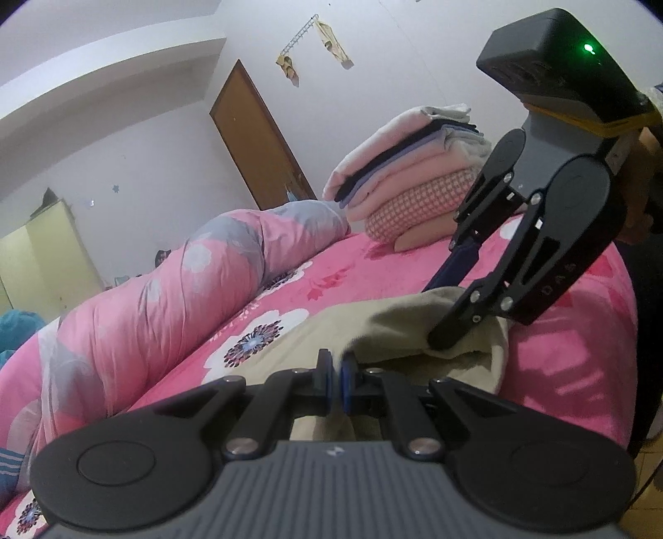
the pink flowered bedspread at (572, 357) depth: 0.5 ft
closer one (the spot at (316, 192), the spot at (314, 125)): the spot at (314, 125)
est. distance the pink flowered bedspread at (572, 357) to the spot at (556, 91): 0.5 ft
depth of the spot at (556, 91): 0.3 ft
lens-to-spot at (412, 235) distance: 2.0 ft
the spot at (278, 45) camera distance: 5.3 ft
